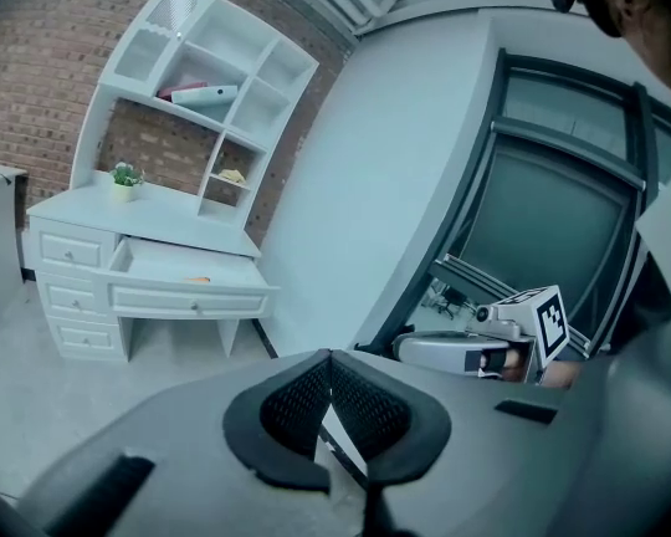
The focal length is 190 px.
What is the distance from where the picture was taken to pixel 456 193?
79.6cm

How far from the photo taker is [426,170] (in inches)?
26.46

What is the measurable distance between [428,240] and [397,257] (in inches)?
9.22

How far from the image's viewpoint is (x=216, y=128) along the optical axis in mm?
788

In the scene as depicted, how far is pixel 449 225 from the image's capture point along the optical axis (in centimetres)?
82.5

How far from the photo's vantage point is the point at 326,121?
1167 millimetres

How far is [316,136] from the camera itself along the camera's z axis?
1.23 meters

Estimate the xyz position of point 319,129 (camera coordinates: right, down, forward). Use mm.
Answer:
(-110, -1044, 1205)

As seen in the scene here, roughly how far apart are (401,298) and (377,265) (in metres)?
0.30

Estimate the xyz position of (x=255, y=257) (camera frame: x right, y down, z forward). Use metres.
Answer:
(-0.390, -0.049, 0.867)

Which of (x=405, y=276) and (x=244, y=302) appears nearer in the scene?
(x=244, y=302)

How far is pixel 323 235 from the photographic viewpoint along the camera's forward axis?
1.05m

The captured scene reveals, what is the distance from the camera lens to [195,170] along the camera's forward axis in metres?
0.96

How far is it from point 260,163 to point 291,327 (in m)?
1.05

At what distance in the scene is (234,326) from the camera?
1024 millimetres

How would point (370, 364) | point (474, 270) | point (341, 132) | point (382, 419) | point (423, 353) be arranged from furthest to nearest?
point (341, 132) → point (474, 270) → point (423, 353) → point (370, 364) → point (382, 419)

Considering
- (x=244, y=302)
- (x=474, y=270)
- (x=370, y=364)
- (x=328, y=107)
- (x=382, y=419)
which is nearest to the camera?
(x=382, y=419)

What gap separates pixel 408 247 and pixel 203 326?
1421mm

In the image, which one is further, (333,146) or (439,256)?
(333,146)

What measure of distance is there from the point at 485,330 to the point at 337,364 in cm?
19.4

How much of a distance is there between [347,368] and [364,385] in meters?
0.01

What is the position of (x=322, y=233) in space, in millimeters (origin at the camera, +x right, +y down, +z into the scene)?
(-74, -203, 1056)

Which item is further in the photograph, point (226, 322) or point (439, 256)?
point (226, 322)
